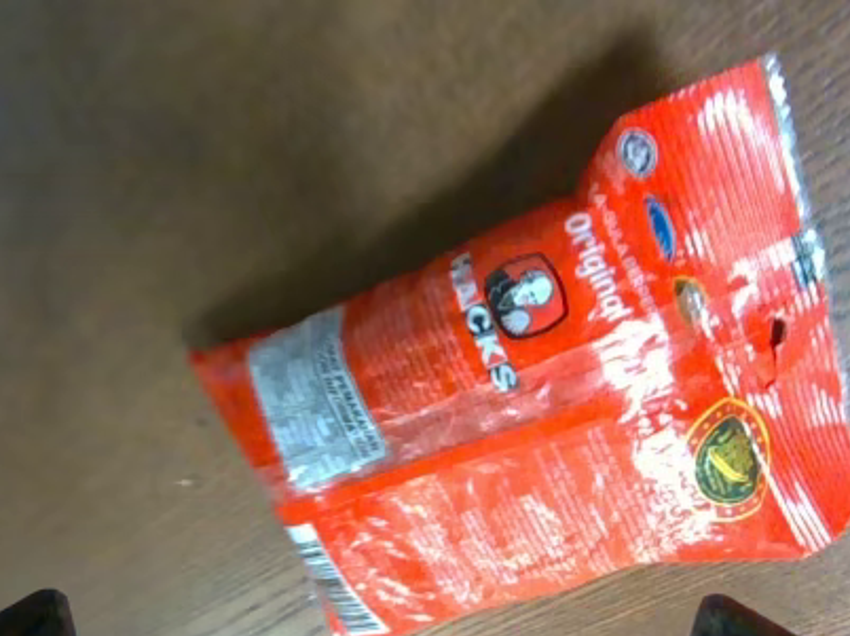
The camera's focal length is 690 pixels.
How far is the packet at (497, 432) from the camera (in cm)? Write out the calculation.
Physical size ≈ 14.9 cm
Opposite edges: (286, 526), (824, 287)
Size in pixels = √((824 - 286)² + (526 - 287)²) = 589 px
Depth = focal length · physical size / size in pixels = 690 · 14.9 / 589 = 17.5 cm
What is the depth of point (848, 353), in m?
0.168
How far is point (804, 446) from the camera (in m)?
0.168
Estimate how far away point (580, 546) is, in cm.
17.8
